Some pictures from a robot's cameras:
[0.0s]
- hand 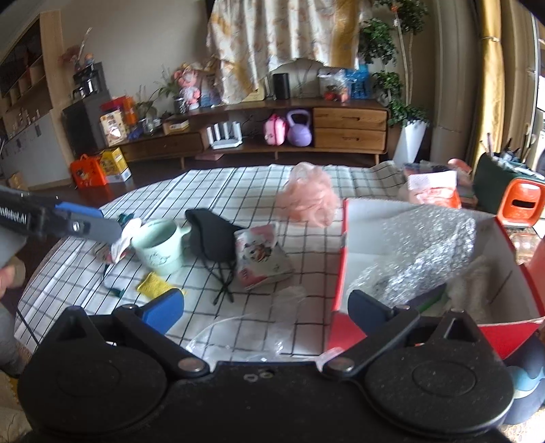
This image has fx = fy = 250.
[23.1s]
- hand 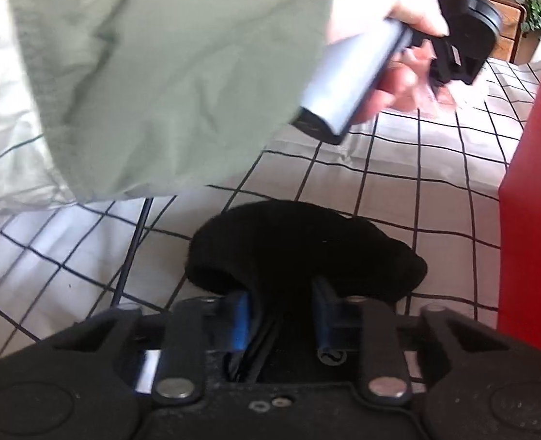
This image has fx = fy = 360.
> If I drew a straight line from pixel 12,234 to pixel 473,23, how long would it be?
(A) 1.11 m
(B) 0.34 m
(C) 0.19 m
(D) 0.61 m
B
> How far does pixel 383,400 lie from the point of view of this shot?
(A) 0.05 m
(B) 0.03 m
A
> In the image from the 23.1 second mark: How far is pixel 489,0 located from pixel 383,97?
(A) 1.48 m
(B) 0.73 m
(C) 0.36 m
A
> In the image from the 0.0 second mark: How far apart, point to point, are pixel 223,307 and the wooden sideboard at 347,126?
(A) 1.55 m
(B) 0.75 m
A
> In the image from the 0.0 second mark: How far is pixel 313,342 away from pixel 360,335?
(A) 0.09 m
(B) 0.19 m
A
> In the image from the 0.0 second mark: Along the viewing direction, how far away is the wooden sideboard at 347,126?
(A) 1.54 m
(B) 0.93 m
A
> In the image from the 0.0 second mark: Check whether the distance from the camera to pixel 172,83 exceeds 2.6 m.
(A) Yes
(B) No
B
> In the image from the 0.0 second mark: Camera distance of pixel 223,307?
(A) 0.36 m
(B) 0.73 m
A
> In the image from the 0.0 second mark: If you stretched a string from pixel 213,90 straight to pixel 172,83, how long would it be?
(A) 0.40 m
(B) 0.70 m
A
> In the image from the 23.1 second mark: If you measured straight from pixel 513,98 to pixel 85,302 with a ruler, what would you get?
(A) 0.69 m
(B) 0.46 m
B
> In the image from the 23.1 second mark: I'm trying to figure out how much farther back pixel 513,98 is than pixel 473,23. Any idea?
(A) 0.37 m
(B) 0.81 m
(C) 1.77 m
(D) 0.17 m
D
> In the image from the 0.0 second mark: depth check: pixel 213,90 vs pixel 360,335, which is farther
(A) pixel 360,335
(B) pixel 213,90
B
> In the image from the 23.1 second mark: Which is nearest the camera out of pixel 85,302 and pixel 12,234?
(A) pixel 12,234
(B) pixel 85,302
B
